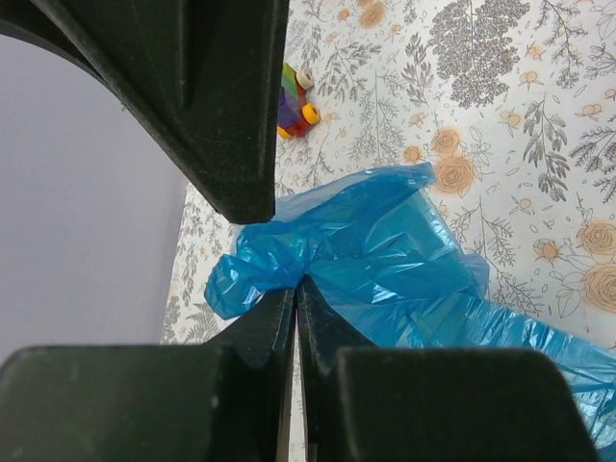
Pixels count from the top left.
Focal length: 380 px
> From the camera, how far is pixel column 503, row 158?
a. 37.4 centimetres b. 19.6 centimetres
a. 37.4 centimetres
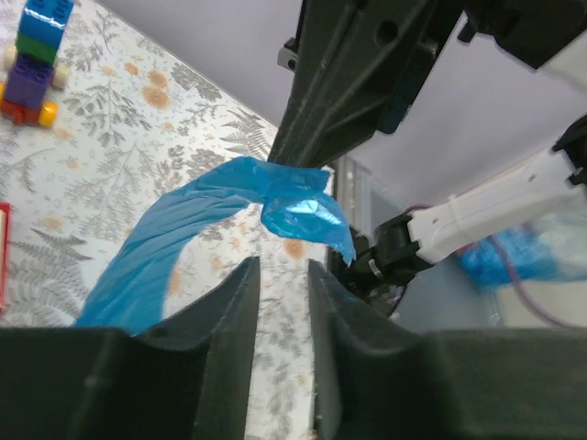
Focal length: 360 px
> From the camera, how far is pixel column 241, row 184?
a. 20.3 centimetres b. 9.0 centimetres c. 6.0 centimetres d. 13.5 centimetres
d. 13.5 centimetres
